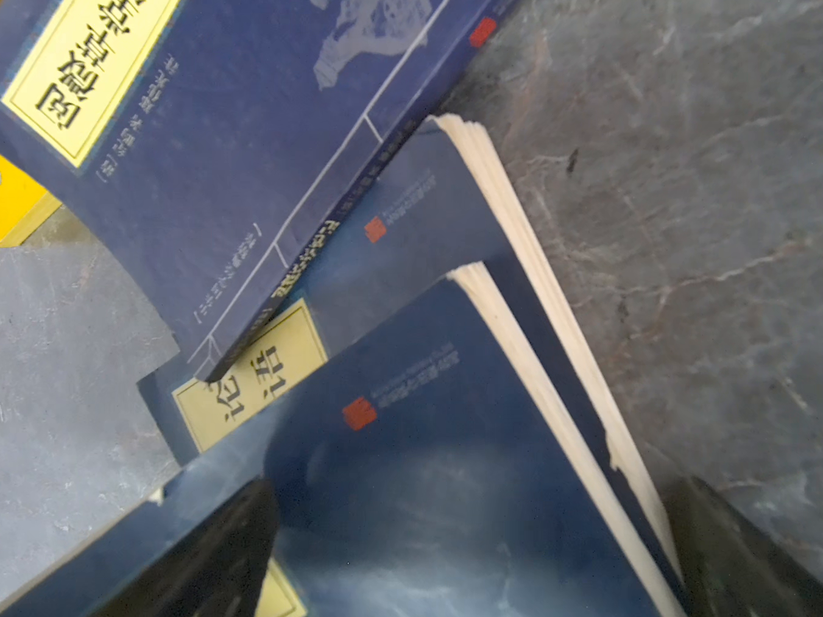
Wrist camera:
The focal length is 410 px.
Question: In a horizontally flipped copy of this photo, is the navy book located at [438, 214] to the right or left of the blue book located at [207, 70]?
Answer: Left.

Question: To set a cup down right next to the blue book located at [207, 70], which side of the image should it go on, right or left?
Answer: Left.

Question: Trimming the image upward from its lower edge, which of the navy book located at [438, 214] or the blue book located at [207, 70] is the last to be trimmed off?
Answer: The blue book.

